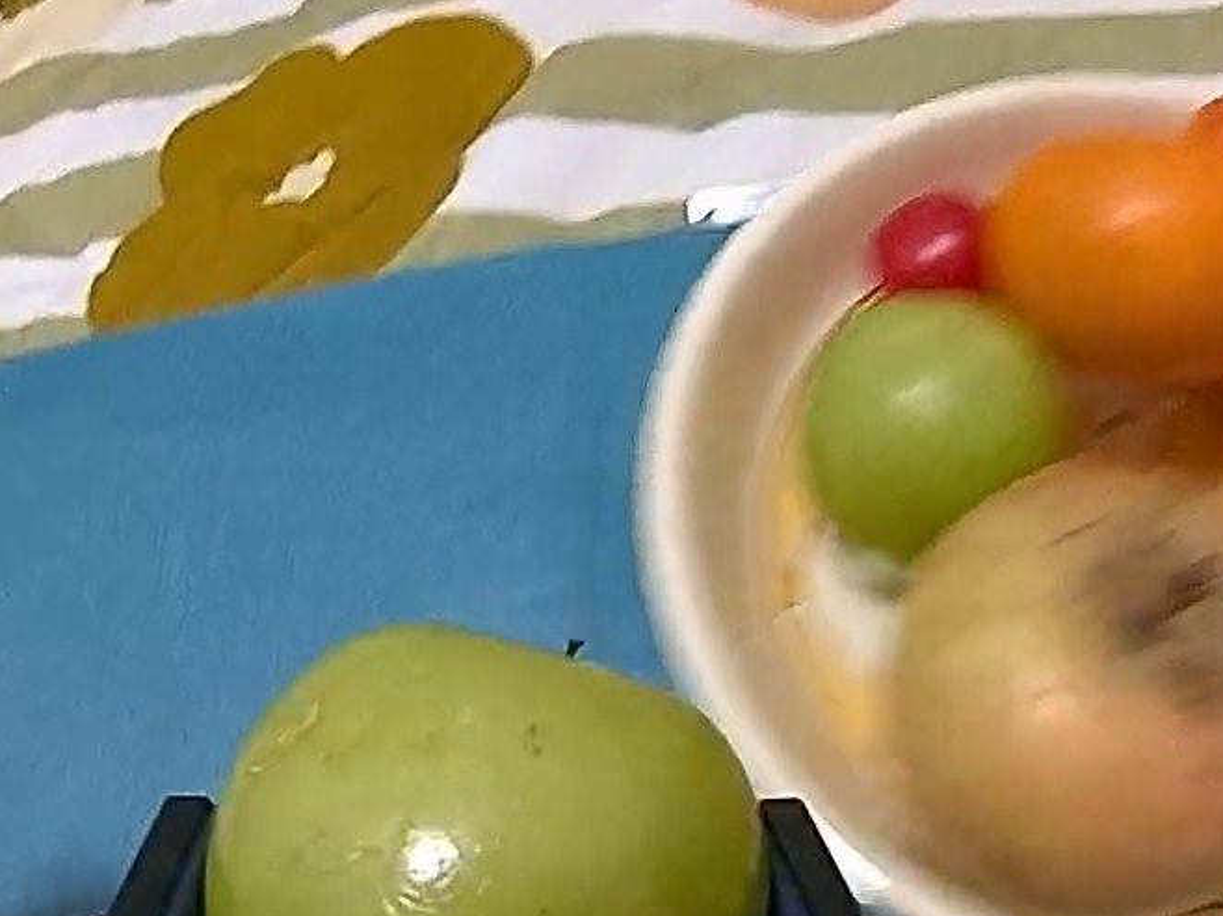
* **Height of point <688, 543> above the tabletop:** 0.04 metres
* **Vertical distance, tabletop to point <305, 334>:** 0.00 metres
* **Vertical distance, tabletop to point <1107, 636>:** 0.07 metres
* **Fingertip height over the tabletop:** 0.09 metres
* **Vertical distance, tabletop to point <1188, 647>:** 0.07 metres
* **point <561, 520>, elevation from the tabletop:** 0.00 metres
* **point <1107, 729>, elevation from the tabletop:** 0.07 metres
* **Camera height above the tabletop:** 0.22 metres
